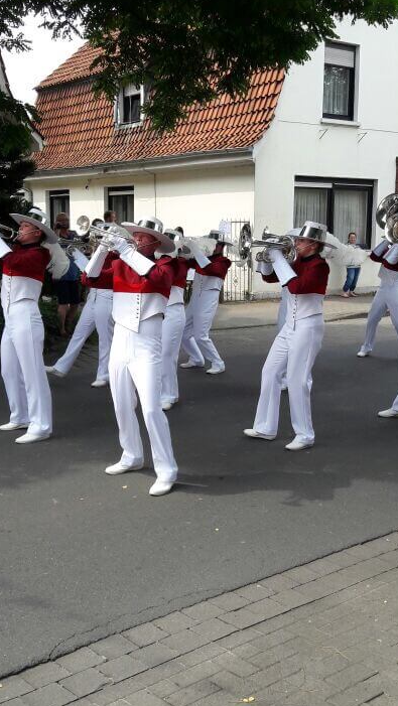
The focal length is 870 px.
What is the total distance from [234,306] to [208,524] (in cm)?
1461

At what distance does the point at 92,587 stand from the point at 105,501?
1.60 metres

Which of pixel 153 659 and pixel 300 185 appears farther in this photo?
pixel 300 185

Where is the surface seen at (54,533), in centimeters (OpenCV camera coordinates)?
(-96, 121, 586)

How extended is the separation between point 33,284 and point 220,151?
13.1 metres

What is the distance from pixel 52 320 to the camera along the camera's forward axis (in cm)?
1379

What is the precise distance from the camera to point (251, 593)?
4.92 meters

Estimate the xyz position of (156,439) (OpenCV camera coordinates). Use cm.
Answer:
(-33, 68, 685)

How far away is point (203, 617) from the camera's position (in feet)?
15.1

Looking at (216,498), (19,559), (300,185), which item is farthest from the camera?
(300,185)

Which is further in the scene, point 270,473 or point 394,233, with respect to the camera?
point 394,233

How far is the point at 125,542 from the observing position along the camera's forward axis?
5707 millimetres

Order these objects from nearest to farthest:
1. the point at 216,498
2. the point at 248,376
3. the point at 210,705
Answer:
the point at 210,705 → the point at 216,498 → the point at 248,376

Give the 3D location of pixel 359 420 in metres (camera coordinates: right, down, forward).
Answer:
(1.74, 0.74, 9.46)

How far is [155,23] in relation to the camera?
12.0m

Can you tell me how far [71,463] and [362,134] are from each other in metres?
17.5

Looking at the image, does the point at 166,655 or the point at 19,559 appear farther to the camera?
the point at 19,559

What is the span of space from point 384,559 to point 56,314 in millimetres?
9463

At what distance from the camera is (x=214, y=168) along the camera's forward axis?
849 inches

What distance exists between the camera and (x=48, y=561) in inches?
211

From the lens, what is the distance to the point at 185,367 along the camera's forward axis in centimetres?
1277

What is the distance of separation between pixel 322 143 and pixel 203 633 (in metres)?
19.0

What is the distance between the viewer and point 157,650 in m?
4.26
